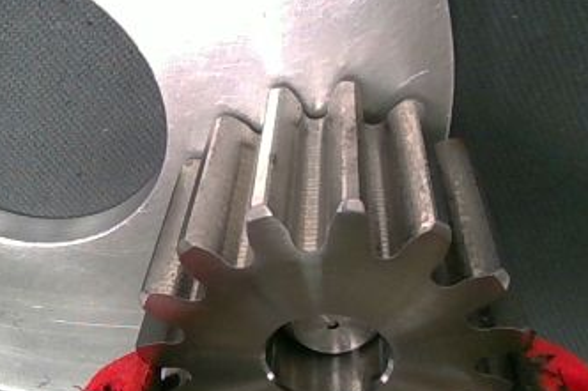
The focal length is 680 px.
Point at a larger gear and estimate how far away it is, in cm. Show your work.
Position in the image: (303, 248)
Opposite edges: (146, 289), (490, 261)
Apparent size = sqrt((490 - 146)^2 + (289 - 261)^2) = 345 px
Real size ≈ 4.0 cm
Distance = focal length * real size / apparent size = 680 * 4.0 / 345 = 7.9 cm
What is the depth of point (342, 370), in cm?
9.2
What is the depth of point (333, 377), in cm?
9.2
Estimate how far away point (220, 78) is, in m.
0.10
